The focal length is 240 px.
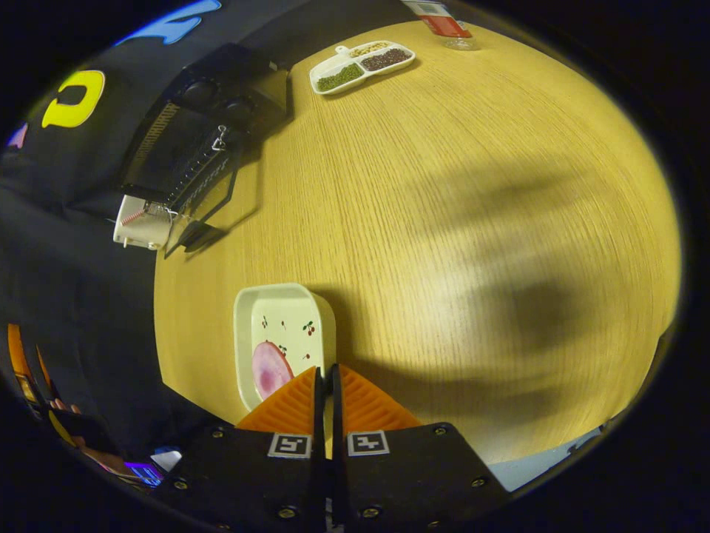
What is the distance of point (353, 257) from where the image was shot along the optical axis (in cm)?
18.8

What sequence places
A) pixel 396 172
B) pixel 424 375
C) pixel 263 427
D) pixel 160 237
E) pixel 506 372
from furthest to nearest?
pixel 160 237 → pixel 396 172 → pixel 424 375 → pixel 506 372 → pixel 263 427

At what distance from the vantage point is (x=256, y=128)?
26.1cm

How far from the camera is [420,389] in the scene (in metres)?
0.142

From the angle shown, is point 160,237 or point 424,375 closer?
point 424,375

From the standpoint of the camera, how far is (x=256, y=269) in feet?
0.826

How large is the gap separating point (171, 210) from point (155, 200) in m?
0.050

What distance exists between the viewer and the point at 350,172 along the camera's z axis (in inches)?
8.04

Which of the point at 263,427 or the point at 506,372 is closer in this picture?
the point at 263,427

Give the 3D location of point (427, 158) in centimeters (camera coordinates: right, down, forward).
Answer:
(6.0, -9.8, 16.7)

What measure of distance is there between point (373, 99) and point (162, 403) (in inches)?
41.67

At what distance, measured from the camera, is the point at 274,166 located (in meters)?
0.267

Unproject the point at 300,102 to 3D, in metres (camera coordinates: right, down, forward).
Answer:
(-0.071, -0.284, 0.272)

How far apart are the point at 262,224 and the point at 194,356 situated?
0.987ft

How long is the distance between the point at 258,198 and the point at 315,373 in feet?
0.812

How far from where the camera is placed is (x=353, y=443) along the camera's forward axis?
0.198 ft

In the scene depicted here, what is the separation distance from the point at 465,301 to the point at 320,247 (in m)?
0.130

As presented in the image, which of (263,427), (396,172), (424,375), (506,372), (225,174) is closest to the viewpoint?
(263,427)

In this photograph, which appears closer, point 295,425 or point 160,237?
point 295,425

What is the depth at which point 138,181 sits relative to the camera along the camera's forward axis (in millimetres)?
281

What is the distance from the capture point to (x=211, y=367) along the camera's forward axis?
0.286m

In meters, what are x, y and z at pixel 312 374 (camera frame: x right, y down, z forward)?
(-0.024, 0.073, 0.126)

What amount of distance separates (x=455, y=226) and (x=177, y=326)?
1.713ft
